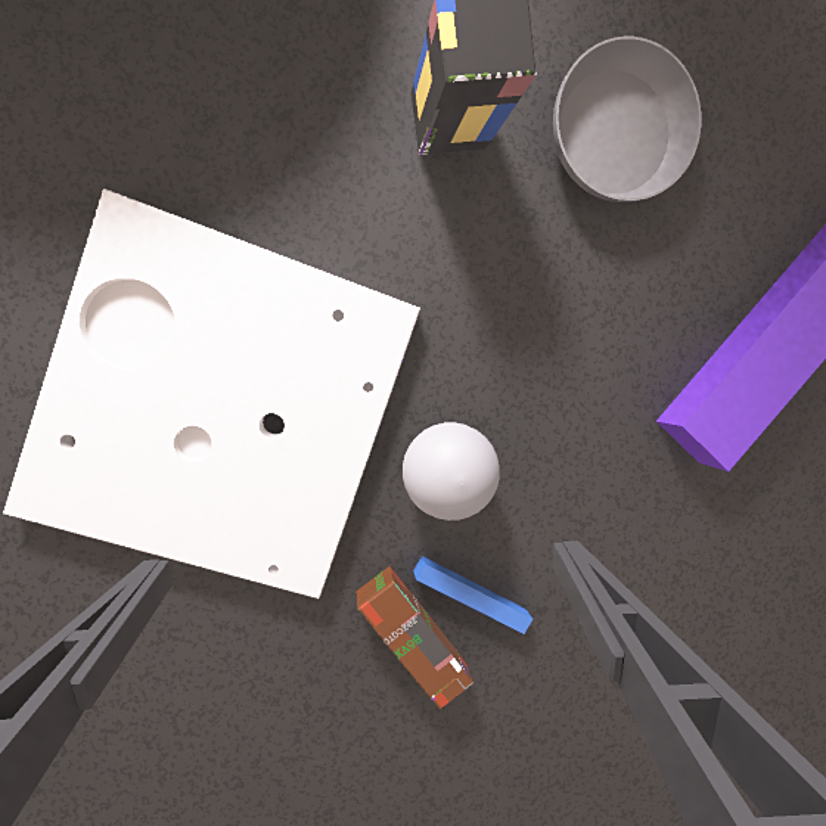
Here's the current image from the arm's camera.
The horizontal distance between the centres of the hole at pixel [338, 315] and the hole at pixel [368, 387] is 3.4 centimetres.
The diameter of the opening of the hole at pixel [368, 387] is 0.5 centimetres.
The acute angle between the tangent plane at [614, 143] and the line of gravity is 90°.
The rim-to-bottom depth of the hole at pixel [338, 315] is 0.6 centimetres.
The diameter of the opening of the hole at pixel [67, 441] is 0.6 centimetres.
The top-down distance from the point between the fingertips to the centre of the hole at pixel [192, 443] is 6.9 centimetres.
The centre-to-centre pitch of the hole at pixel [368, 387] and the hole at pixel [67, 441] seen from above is 12.7 centimetres.
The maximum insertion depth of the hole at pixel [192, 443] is 0.5 centimetres.
